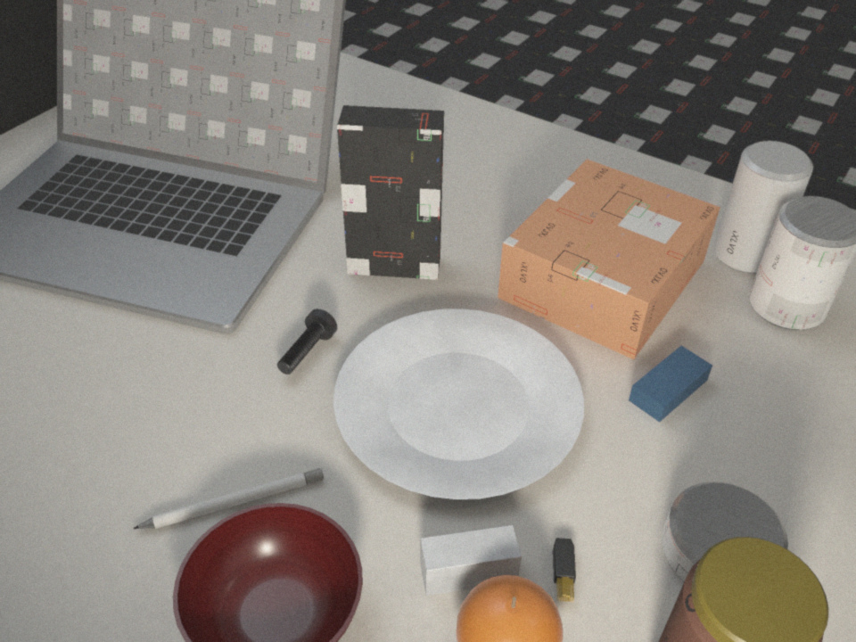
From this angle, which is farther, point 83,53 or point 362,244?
point 83,53

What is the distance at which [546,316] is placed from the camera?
0.826 m

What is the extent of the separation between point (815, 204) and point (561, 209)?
232 millimetres

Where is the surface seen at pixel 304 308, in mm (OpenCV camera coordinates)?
(-121, -13, 839)

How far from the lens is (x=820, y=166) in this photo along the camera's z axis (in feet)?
8.477

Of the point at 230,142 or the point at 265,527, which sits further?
the point at 230,142

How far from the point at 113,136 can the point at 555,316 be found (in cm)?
57.1

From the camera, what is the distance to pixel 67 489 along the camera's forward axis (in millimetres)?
683

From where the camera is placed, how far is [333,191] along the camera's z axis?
0.980 m

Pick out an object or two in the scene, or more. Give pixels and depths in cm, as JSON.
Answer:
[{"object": "can", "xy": [759, 201], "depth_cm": 82.1}, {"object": "block", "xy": [468, 558], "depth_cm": 60.3}]

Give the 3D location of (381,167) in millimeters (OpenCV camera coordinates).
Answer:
(-43, -141, 781)

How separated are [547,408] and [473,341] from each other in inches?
3.99

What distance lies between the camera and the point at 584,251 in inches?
31.19

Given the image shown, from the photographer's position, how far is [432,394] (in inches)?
29.69

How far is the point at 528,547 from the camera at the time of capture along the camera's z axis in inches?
25.59

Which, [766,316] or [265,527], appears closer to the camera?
[265,527]

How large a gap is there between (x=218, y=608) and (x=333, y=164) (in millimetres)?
572

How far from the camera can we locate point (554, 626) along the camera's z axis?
1.796ft
